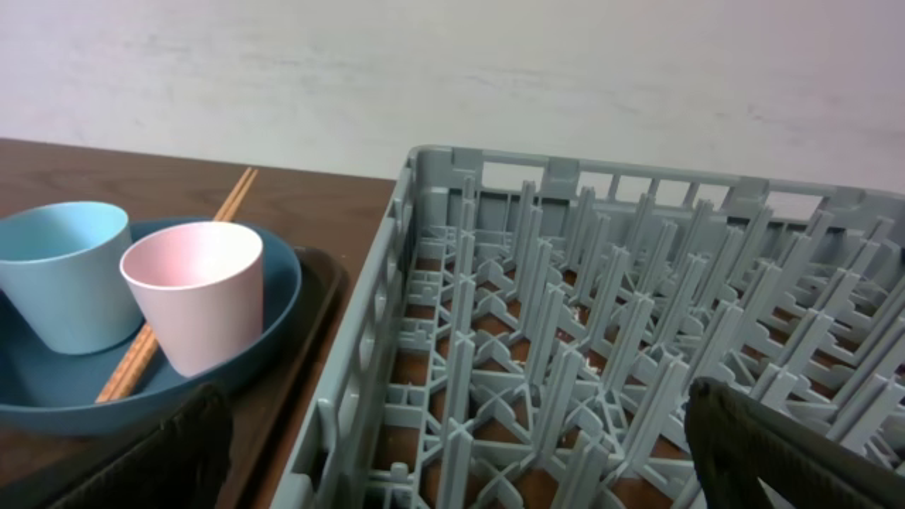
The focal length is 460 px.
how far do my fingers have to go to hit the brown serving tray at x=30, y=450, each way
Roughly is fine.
23 cm left, 13 cm down, 11 cm forward.
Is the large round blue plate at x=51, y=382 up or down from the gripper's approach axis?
Down.
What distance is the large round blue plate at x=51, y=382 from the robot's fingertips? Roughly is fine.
32 cm.
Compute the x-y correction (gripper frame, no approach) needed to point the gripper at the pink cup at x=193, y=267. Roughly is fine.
17 cm left, 6 cm down.
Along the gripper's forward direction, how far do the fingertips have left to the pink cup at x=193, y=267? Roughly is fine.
20 cm.
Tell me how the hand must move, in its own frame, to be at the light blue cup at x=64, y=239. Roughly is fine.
26 cm left, 5 cm down, 21 cm forward.
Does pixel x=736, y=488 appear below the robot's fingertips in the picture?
Yes.
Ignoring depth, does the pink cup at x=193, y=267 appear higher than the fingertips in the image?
Yes.
